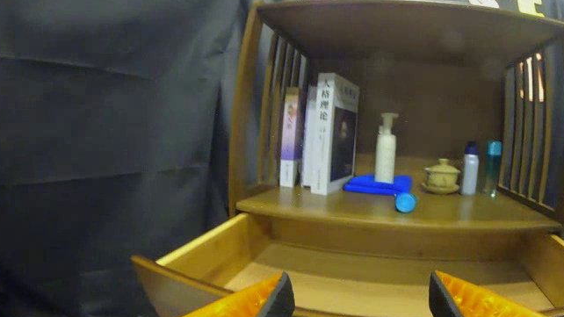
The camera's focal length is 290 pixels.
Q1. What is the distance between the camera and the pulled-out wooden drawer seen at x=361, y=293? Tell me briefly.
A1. The distance from the camera to the pulled-out wooden drawer seen at x=361, y=293 is 37.0 cm.

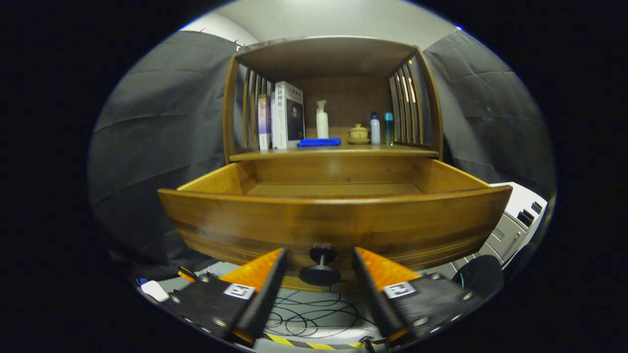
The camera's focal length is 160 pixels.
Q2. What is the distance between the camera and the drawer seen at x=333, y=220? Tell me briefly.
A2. The distance from the camera to the drawer seen at x=333, y=220 is 13.5 cm.

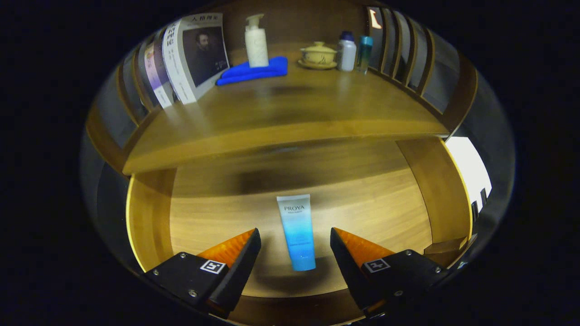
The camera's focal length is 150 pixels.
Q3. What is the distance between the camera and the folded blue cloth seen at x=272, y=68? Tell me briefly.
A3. The distance from the camera to the folded blue cloth seen at x=272, y=68 is 21.3 cm.

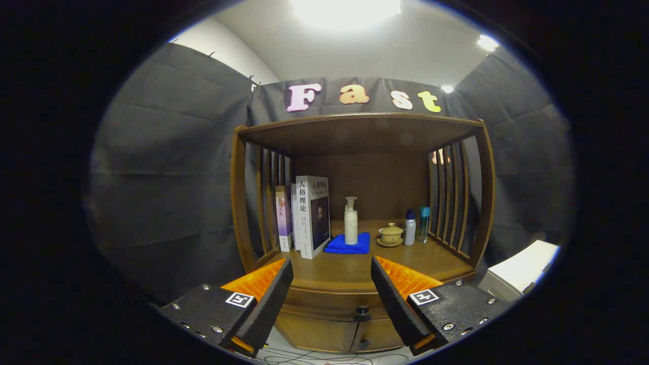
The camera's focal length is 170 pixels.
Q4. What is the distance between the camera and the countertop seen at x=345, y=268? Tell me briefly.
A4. The distance from the camera to the countertop seen at x=345, y=268 is 37.1 cm.

